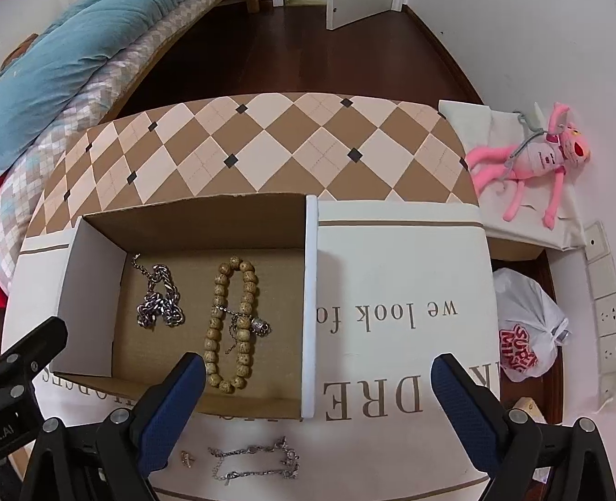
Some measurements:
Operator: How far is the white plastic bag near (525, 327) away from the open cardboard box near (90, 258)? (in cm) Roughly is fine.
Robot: 71 cm
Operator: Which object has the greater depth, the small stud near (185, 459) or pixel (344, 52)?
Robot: Pixel (344, 52)
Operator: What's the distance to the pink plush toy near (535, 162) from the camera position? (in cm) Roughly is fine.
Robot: 51 cm
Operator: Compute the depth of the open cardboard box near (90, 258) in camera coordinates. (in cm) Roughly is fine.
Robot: 18 cm
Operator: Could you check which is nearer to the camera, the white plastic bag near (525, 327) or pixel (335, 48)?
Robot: The white plastic bag near (525, 327)
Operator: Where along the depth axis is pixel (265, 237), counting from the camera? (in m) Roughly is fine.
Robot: 0.21 m
